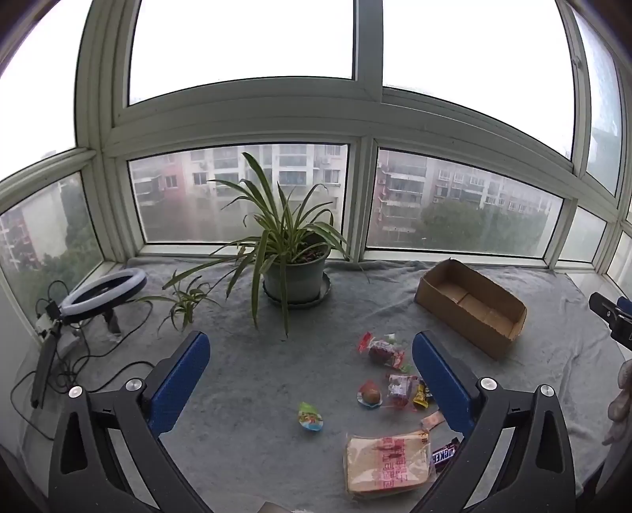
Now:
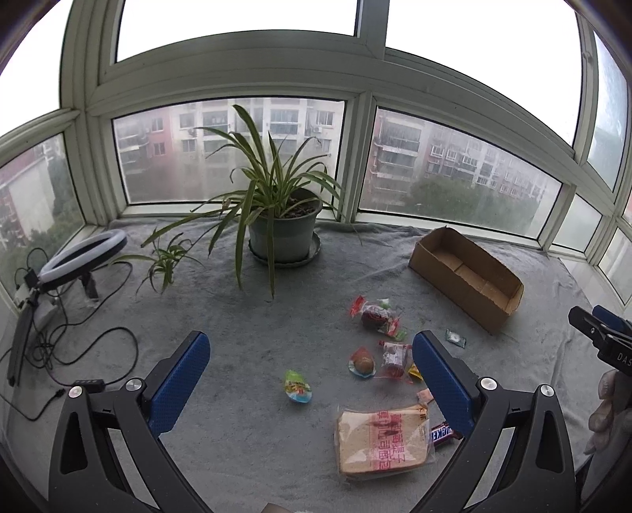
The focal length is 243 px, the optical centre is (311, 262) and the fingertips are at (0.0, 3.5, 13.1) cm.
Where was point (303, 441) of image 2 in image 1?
[315, 465]
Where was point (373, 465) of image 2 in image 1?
[378, 484]
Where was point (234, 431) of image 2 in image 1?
[252, 457]
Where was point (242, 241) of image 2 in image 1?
[257, 285]
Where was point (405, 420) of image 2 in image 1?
[408, 444]
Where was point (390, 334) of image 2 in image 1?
[396, 367]
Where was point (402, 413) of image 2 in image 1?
[405, 438]
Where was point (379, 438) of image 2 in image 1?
[383, 460]
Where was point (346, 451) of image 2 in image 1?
[353, 472]
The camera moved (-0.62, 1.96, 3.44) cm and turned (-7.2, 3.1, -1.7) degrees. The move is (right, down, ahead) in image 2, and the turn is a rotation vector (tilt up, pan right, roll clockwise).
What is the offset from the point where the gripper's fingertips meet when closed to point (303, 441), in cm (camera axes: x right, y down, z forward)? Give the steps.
Match in image 1: (315, 465)
Lens distortion: too large to triangulate
Depth ≈ 23.1 cm
Right of the camera ≈ -0.9 cm
Down from the camera ≈ 21.2 cm
From the fingertips = (right, down, depth) − fingertips = (-0.9, 21.2, 23.1) − (0.0, 3.5, 13.1) = (-0.9, 17.7, 10.0) cm
Between the fingers? no
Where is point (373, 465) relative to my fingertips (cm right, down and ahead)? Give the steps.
Match in image 1: (378, 484)
Lens distortion: too large to triangulate
Depth ≈ 18.1 cm
Right of the camera ≈ 6.5 cm
Down from the camera ≈ 21.2 cm
From the fingertips = (right, down, depth) − fingertips = (6.5, 21.2, 18.1) − (0.0, 3.5, 13.1) = (6.5, 17.7, 5.0) cm
Between the fingers? no
